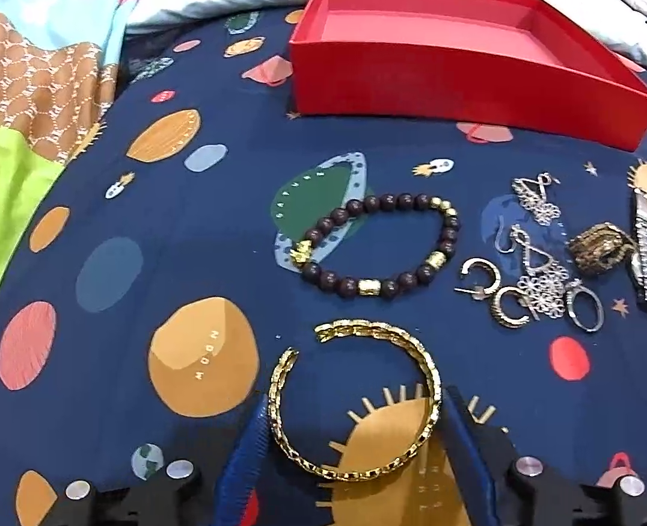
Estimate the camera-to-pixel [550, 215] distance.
~161mm.
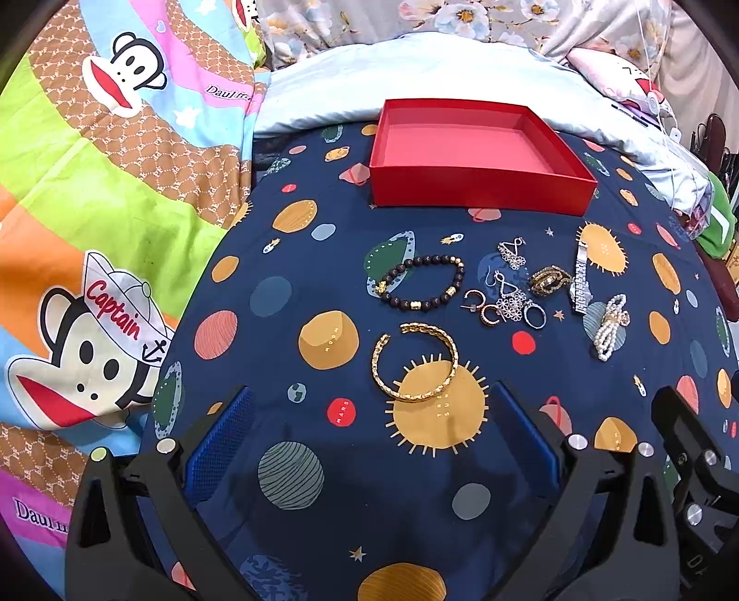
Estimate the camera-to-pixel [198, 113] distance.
~379mm.
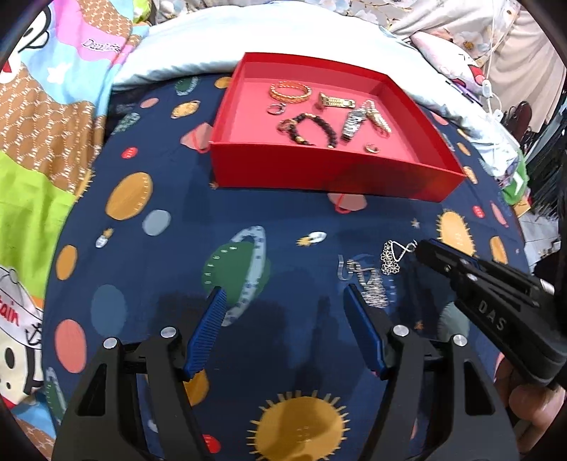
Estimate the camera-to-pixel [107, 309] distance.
~118mm.
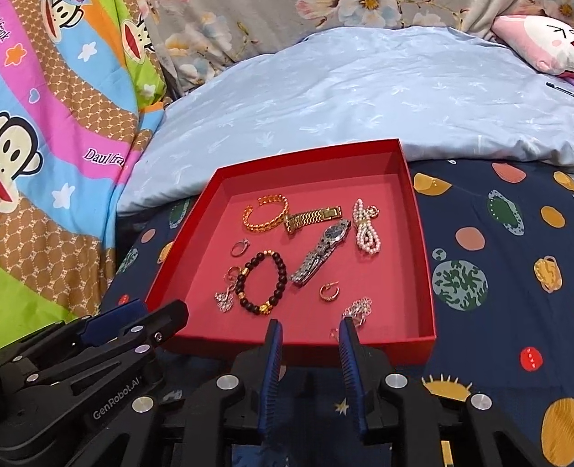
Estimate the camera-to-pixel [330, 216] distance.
~305mm.
